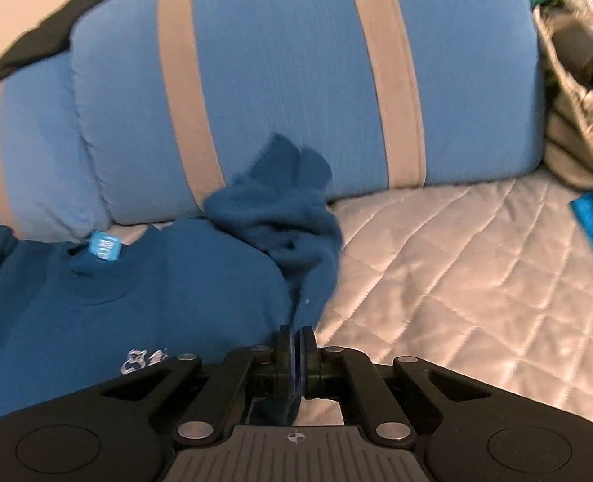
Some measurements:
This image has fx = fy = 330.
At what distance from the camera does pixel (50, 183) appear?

From the viewpoint of this photo, pixel (50, 183) is 37.7cm away.

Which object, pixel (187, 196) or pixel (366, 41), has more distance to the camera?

Of the pair pixel (187, 196) and pixel (366, 41), the one farther out is pixel (187, 196).

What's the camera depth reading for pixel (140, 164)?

The scene depth at pixel (140, 164) is 35.9cm.

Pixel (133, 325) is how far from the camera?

From the viewpoint of this photo, pixel (133, 325) is 28.4cm away.

